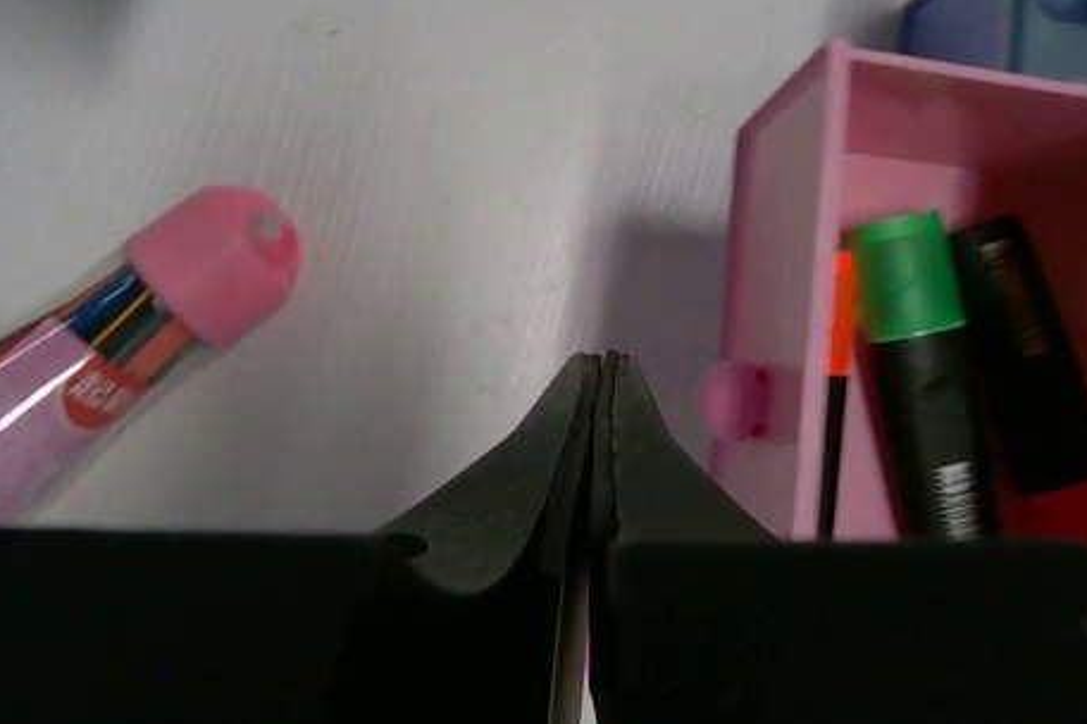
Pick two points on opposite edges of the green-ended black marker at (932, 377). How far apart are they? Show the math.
Physical size ≈ 2.5 cm
Endpoints: (875, 388), (971, 370)
Apparent size = √((971 − 875)² + (388 − 370)²) = 98 px
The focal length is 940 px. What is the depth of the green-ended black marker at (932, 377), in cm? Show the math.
Depth = focal length × physical size / apparent size = 940 × 2.5 / 98 = 24.0 cm
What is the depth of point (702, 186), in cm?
34.0
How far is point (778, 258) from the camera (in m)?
0.209
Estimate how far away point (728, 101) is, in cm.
34.5
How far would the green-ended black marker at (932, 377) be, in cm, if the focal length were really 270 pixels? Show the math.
Depth = focal length × physical size / apparent size = 270 × 2.5 / 98 = 6.9 cm
